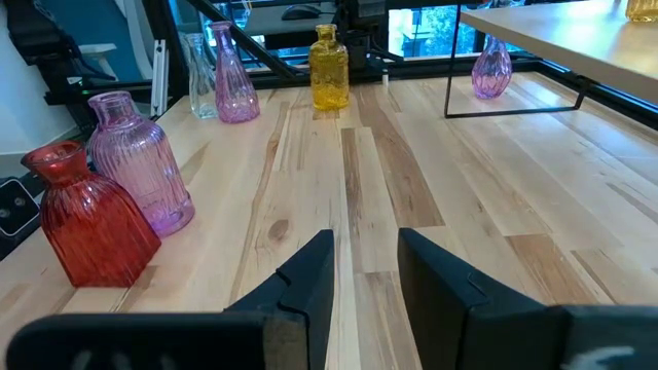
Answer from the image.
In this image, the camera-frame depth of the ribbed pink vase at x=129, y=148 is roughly 27.3 centimeters.
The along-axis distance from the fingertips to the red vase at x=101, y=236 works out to 12.3 centimeters.
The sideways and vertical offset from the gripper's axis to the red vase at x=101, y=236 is 18.7 centimeters left and 6.7 centimeters down.
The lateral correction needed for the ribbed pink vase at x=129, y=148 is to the left.
